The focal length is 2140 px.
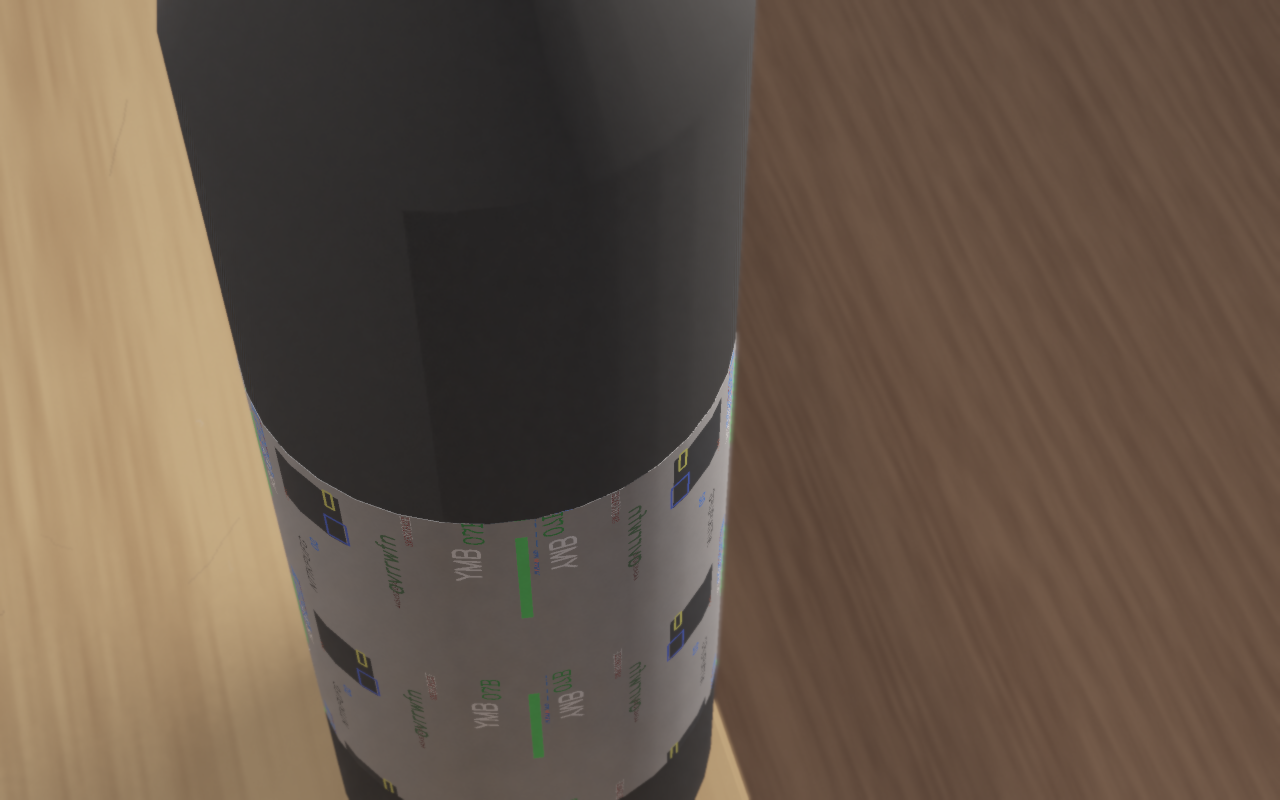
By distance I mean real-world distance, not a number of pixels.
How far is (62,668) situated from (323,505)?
6.96 inches

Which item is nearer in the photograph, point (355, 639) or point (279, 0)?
point (279, 0)

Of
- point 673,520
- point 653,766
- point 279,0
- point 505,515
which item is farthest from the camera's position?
point 653,766

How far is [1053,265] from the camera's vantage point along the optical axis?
1.64 metres

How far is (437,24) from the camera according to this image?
0.28 meters

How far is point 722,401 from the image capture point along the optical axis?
1.221 ft

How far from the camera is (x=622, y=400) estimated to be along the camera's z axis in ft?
1.10

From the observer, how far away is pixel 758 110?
173.9cm

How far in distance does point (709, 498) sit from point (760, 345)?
3.971 ft

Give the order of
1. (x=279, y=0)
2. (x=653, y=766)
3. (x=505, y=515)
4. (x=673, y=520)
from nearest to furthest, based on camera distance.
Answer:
(x=279, y=0) → (x=505, y=515) → (x=673, y=520) → (x=653, y=766)

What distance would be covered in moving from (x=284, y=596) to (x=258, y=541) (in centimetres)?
1.8

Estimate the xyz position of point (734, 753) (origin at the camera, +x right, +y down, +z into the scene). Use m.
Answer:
(0.062, 0.231, 1.396)

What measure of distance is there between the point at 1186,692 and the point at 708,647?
1.05m

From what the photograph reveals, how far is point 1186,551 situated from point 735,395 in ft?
1.11

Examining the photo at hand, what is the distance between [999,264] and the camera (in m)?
1.64

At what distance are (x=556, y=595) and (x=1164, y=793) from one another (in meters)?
1.09

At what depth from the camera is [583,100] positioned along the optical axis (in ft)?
0.94

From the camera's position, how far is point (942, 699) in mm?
1420

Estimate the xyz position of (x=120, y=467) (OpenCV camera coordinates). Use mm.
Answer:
(-132, 17, 545)

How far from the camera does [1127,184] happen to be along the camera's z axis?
1691mm

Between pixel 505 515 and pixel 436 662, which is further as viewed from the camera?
pixel 436 662

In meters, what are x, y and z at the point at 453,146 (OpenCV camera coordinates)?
(-0.025, -0.034, 0.284)

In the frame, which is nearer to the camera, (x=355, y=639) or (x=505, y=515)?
(x=505, y=515)
